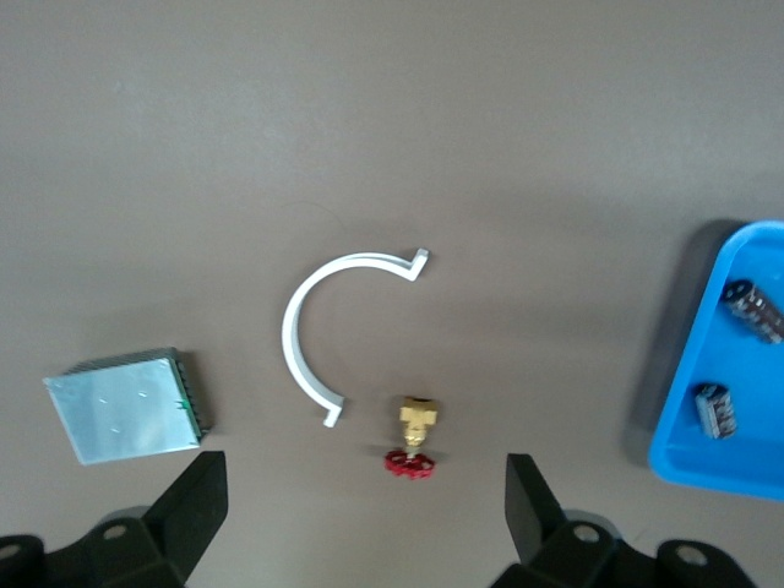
Find the gripper displacement, left-right and up-down in the camera view, that aligns it with the dark cylindrical electrolytic capacitor at x=744, y=299.
Answer:
right 12.5 inches and up 1.6 inches
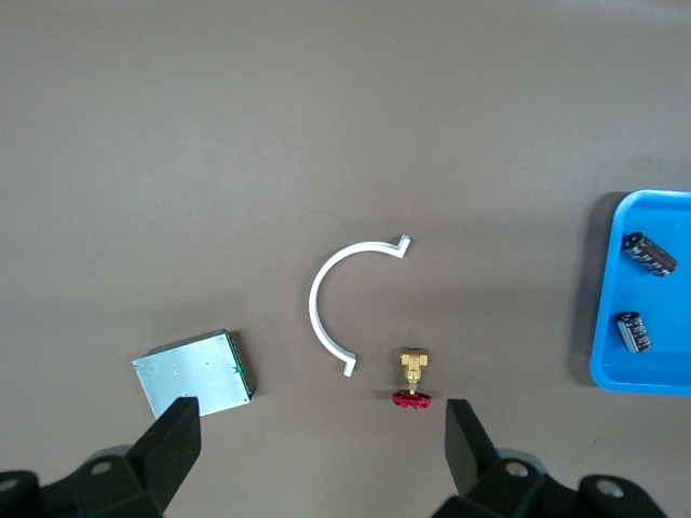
Find the gripper displacement, left-right and up-down in the camera view, that aligns it with the white curved bracket.
Answer:
right 2.7 inches and up 1.8 inches
